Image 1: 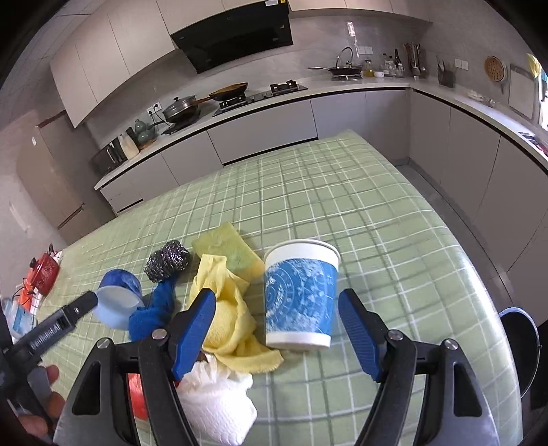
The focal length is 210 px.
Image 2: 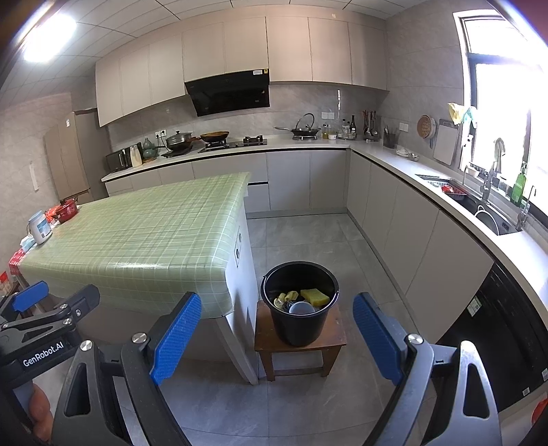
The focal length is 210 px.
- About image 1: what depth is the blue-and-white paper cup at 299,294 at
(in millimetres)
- That's 148 mm.
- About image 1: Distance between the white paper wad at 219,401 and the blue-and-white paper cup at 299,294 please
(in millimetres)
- About 99 mm.
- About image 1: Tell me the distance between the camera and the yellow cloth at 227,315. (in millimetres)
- 170 mm, roughly.
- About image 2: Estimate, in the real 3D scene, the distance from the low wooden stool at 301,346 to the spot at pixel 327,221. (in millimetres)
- ~1647 mm
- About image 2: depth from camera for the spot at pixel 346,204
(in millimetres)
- About 2223 mm.
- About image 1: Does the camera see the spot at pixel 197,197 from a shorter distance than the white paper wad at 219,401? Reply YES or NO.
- NO
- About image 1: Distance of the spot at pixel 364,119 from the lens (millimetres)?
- I'd estimate 1295 mm.
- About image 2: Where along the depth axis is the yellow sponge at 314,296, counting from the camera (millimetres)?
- About 676 mm.
